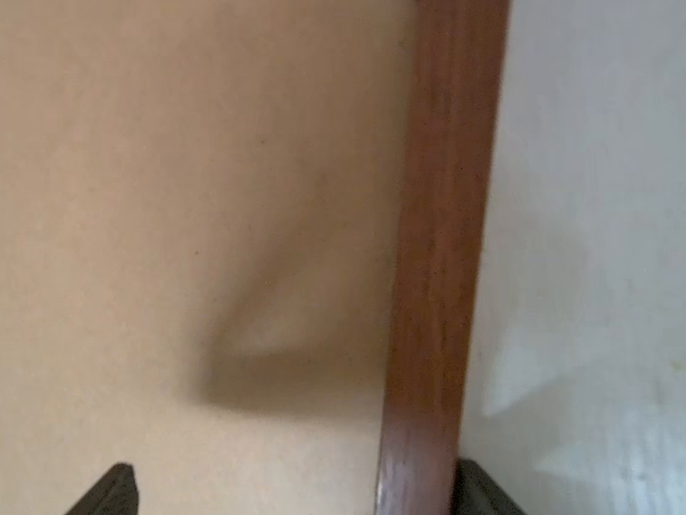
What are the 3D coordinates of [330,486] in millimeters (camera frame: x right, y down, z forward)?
(-4, 57, 109)

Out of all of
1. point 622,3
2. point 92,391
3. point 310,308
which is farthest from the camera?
point 92,391

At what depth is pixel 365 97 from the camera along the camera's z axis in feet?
0.299

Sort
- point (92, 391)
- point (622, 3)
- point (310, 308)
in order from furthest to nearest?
point (92, 391)
point (310, 308)
point (622, 3)

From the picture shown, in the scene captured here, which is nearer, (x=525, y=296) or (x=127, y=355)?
(x=525, y=296)

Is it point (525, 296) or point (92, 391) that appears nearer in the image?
point (525, 296)

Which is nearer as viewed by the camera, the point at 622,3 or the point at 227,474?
the point at 622,3

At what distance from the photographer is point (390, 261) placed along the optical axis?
9.6 cm

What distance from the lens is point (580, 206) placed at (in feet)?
0.284

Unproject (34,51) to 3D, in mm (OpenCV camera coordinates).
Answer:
(-93, -58, 111)

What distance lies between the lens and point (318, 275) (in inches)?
3.97

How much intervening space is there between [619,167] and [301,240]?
6.5cm

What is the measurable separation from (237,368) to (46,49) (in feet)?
0.344

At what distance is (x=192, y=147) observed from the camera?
102 millimetres

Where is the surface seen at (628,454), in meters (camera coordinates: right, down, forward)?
(0.057, 0.037, 0.091)

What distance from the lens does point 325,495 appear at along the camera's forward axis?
110mm

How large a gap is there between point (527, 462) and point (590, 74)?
7.6cm

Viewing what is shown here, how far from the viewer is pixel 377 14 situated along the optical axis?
87 millimetres

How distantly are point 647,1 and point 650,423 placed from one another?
0.244 feet

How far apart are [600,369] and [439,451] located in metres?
0.036

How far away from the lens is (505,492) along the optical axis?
0.089 m

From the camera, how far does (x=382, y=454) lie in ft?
0.324

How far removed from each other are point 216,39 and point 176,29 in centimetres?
1.2
